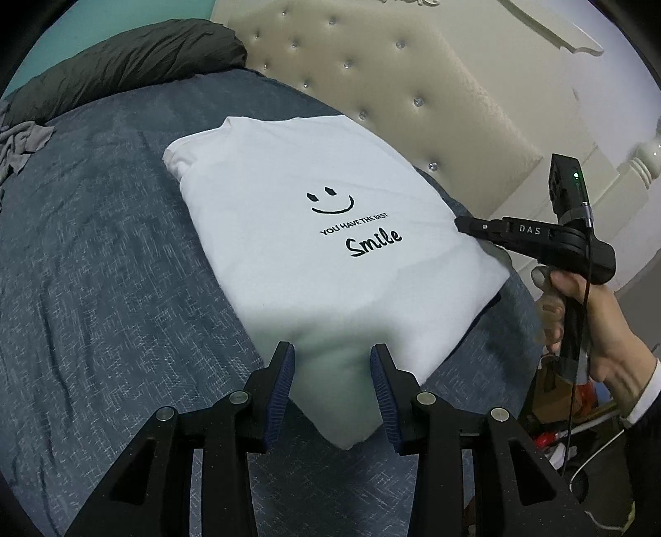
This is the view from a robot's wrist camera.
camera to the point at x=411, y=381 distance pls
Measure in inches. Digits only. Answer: 3.4
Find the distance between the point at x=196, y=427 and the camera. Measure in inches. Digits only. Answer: 2.5
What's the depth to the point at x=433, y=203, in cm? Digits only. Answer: 23.1
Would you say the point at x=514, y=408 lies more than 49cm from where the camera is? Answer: no
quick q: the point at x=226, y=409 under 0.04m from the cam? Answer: no
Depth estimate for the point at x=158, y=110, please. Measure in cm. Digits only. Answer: 36.6
